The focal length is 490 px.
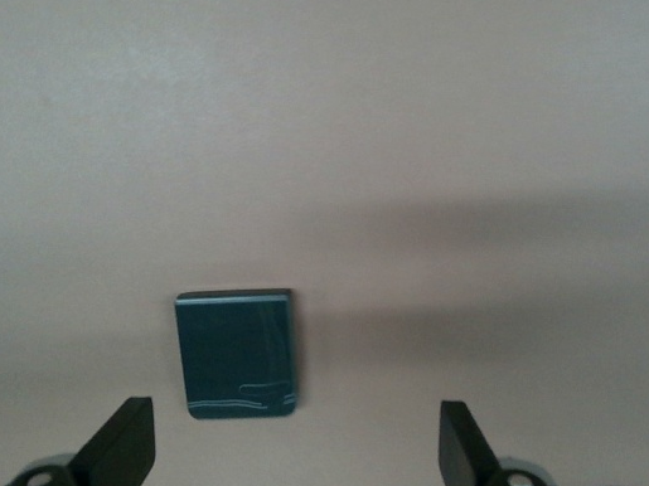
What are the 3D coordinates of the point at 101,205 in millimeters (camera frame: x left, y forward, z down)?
(141, 310, -24)

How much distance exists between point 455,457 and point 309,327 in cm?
19.8

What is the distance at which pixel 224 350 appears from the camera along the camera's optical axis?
1.017 ft

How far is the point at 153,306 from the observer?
1.057 feet

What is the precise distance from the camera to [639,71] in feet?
0.921

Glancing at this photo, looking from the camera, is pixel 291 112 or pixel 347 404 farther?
pixel 347 404

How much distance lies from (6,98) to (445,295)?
299 millimetres

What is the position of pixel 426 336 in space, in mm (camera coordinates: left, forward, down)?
(-67, 320, 61)

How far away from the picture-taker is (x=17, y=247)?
0.318m

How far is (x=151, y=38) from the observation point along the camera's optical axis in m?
0.288

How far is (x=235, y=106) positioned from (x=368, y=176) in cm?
9.2

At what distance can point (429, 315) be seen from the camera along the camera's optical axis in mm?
317

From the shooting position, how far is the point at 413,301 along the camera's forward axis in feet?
1.034

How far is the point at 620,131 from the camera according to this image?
0.946 feet

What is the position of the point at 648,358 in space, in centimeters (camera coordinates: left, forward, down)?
(-21.4, 31.7, 7.6)

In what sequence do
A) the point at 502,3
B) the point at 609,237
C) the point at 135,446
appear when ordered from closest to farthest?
1. the point at 135,446
2. the point at 502,3
3. the point at 609,237

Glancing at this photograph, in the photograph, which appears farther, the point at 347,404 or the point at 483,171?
the point at 347,404

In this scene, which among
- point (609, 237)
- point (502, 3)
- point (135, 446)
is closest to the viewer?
point (135, 446)

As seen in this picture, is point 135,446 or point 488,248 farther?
point 488,248

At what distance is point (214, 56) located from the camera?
0.947ft

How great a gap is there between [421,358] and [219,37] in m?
0.238

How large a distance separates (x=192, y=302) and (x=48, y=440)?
6.16 inches

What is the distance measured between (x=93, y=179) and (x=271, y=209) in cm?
11.3
